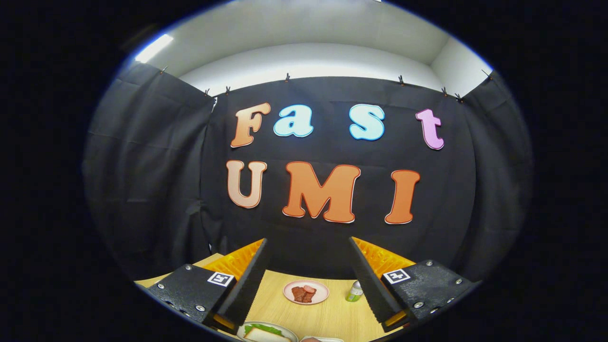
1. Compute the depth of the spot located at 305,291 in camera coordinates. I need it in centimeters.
About 48.6 cm.
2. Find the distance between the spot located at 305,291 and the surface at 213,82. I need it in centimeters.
That's roughly 208.9 cm.
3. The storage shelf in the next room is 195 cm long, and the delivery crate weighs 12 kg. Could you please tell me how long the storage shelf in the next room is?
It is 195 cm long.
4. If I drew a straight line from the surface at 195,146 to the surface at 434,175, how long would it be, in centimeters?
About 154.9 cm apart.
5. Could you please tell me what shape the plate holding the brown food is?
The plate is round, though it looks oval from this angle.
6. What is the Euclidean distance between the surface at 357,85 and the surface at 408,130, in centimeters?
About 43.5 cm.
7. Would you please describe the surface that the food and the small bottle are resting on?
They are resting on a light wood-coloured table.
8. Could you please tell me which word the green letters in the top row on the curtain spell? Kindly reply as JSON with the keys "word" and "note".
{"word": "Fast", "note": "The letters in the top row are not green; they are orange, light blue and pink-purple."}
